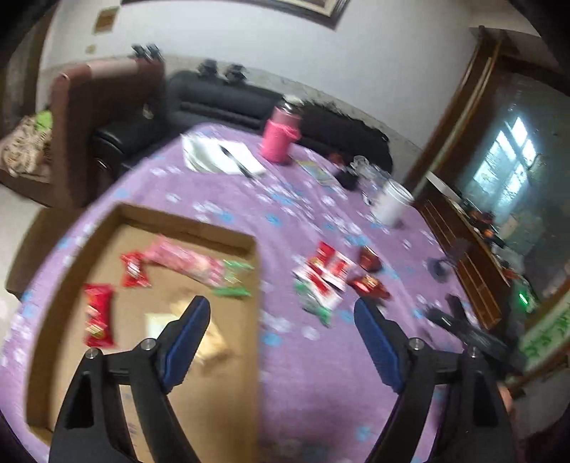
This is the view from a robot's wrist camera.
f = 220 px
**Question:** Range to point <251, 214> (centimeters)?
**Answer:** 37.7

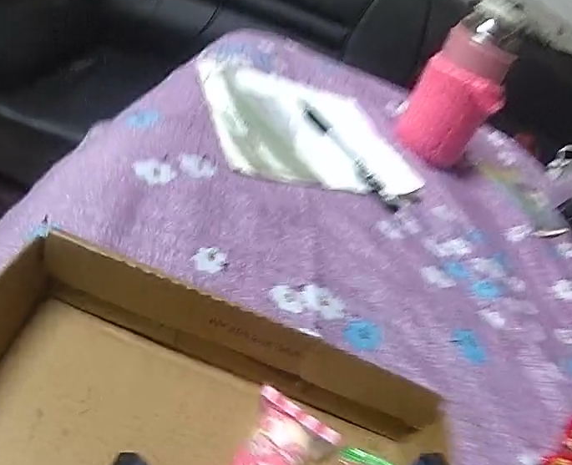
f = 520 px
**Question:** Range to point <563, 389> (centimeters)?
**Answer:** 33.0

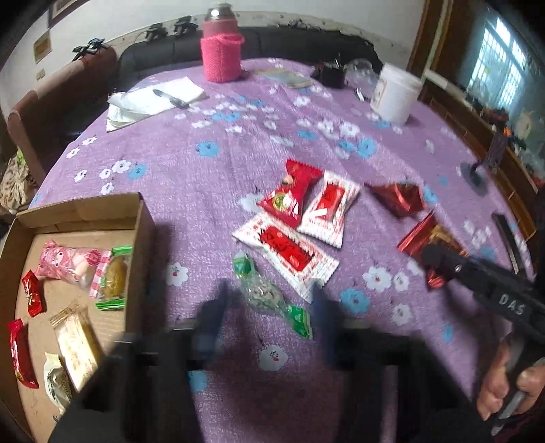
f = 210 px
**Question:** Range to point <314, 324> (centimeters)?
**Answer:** 12.7

